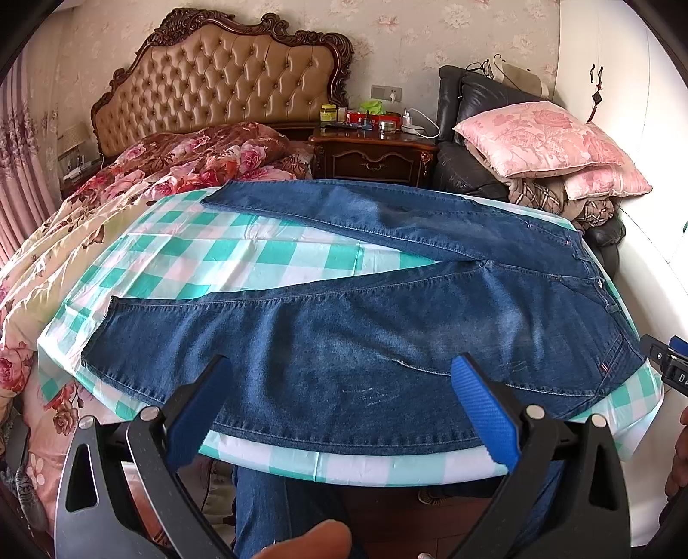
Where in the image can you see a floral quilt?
(108, 214)

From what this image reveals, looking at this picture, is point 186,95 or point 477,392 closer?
point 477,392

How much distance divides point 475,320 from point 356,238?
238 millimetres

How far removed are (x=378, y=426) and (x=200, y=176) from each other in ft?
3.06

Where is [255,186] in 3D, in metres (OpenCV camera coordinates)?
(-0.225, -0.247, 0.627)

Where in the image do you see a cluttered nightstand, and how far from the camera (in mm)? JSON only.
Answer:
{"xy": [374, 151], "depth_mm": 1069}

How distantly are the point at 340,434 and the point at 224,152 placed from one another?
1.07m

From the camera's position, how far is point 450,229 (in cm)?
45.1

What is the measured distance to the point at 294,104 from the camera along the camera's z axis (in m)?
1.23

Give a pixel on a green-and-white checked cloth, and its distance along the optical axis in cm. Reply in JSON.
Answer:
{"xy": [241, 253], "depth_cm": 43.4}

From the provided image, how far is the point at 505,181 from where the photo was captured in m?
0.71

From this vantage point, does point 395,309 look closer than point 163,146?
Yes

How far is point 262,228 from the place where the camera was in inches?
19.24

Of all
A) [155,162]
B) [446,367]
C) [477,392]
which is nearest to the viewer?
[477,392]

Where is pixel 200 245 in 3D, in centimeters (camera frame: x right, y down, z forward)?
(-27.4, -7.2, 45.7)

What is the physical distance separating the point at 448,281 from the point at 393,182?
92.6 centimetres

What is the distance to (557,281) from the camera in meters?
0.34

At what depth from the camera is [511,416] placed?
2.44 inches

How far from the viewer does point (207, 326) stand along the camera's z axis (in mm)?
313

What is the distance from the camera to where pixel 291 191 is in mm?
591
